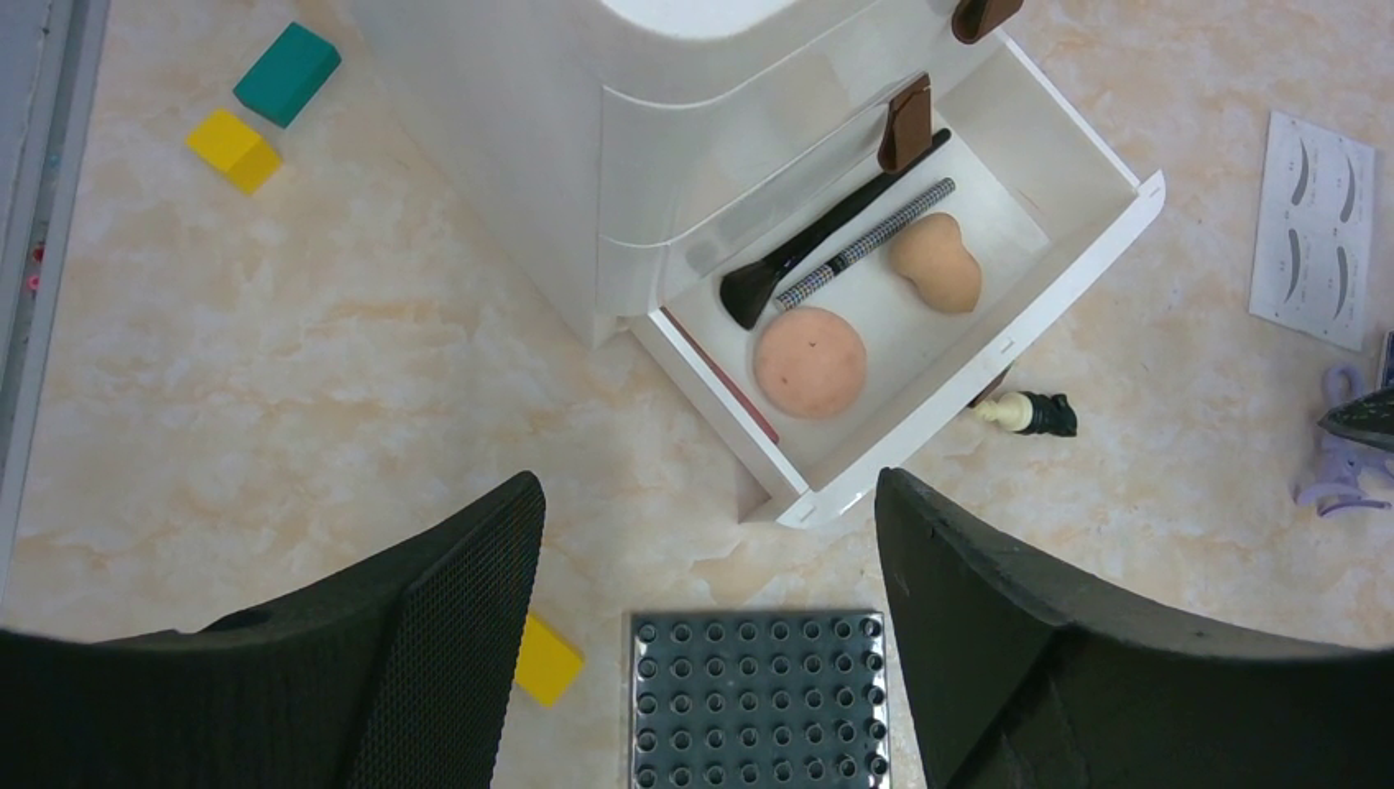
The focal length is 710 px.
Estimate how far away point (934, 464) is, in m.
0.388
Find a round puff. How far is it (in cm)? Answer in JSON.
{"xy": [809, 360], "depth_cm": 36.2}
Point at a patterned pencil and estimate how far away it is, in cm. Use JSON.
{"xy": [867, 245], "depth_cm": 39.1}
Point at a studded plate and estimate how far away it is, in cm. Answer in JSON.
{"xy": [760, 699], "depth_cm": 34.3}
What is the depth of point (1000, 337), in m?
0.325
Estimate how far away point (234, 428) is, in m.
0.335
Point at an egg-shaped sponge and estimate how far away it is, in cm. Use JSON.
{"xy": [937, 263], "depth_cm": 36.7}
